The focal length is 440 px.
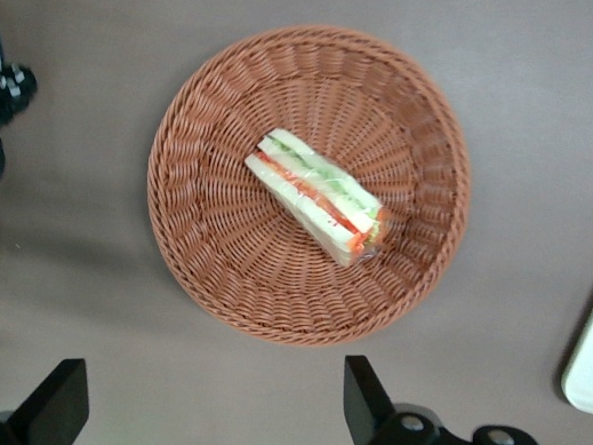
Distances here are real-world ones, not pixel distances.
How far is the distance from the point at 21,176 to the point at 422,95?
400 millimetres

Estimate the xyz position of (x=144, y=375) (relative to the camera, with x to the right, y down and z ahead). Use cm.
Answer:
(-17.1, 17.2, 49.3)

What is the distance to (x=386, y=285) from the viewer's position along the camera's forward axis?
0.45 metres

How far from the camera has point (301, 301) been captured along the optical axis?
461 millimetres

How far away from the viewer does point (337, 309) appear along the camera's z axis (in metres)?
0.45

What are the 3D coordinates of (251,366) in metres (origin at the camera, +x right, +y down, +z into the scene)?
(-0.050, 0.161, 0.497)

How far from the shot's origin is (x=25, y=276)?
461 millimetres

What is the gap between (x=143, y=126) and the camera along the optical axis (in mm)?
433

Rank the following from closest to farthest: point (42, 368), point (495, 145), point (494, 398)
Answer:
point (495, 145)
point (42, 368)
point (494, 398)

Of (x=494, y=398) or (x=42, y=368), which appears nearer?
(x=42, y=368)

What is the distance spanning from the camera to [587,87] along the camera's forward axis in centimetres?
44.8

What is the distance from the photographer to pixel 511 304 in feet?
1.63

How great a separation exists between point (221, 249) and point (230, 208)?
0.04 meters

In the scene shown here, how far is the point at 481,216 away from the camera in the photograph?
47.3 centimetres

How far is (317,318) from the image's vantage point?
0.45 m

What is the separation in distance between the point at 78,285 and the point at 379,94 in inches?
14.52

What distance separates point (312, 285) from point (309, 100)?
18.7 centimetres

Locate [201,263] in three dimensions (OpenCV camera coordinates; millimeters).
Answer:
(-93, 40, 431)

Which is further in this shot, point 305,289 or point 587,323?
point 587,323

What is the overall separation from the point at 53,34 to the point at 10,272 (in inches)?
9.85

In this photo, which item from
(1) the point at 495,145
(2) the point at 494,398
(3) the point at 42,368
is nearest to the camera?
(1) the point at 495,145

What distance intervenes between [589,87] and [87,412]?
0.51 meters
